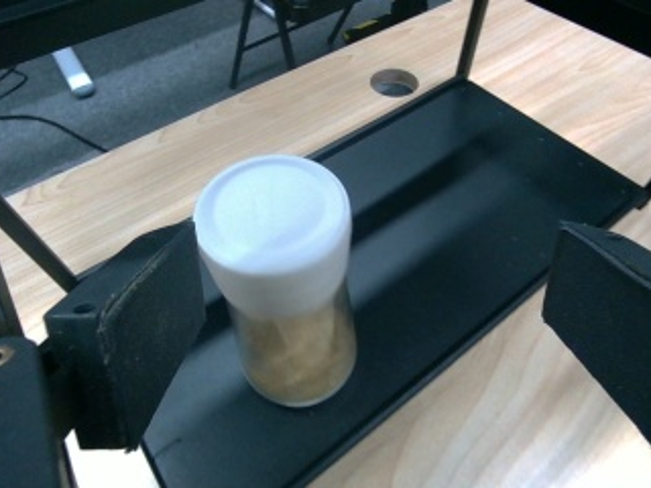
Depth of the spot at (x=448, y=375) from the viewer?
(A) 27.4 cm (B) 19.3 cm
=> (A) 27.4 cm
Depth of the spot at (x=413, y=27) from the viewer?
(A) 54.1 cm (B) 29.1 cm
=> (A) 54.1 cm
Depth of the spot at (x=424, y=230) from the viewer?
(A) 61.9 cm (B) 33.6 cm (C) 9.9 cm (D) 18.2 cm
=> (B) 33.6 cm
